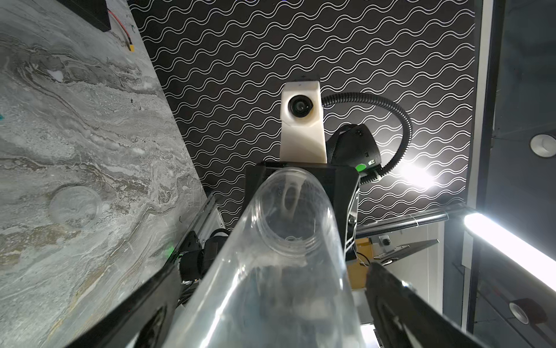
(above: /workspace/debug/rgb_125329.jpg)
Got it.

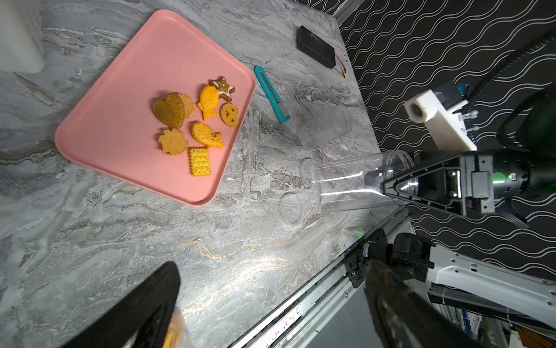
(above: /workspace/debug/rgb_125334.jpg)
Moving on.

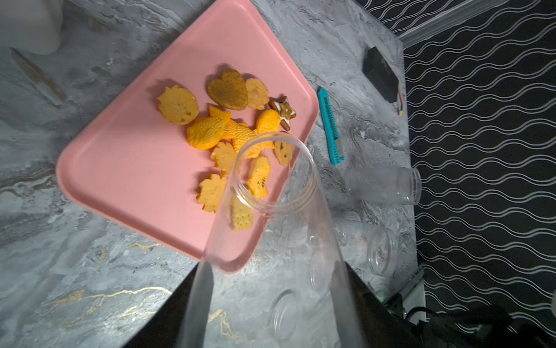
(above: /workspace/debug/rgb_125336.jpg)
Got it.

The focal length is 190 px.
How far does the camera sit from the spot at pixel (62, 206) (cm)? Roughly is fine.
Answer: Around 17 centimeters.
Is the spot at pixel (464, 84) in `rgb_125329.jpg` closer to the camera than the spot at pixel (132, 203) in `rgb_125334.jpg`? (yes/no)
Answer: No.
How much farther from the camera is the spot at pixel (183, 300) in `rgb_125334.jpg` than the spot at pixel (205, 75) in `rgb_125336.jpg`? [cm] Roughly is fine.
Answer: 4 centimeters.
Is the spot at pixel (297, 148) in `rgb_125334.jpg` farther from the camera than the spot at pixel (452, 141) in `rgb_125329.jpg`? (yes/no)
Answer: No.
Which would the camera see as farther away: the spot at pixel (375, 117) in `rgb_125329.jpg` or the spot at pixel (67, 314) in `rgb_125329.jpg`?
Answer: The spot at pixel (375, 117) in `rgb_125329.jpg`.
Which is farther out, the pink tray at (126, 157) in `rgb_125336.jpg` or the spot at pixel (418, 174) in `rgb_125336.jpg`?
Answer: The spot at pixel (418, 174) in `rgb_125336.jpg`.
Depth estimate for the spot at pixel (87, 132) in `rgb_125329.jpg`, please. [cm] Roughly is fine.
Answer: Around 35 centimeters.
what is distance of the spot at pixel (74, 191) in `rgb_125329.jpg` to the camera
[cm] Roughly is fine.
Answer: Around 31 centimeters.
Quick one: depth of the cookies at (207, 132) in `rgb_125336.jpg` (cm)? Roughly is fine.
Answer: Around 23 centimeters.
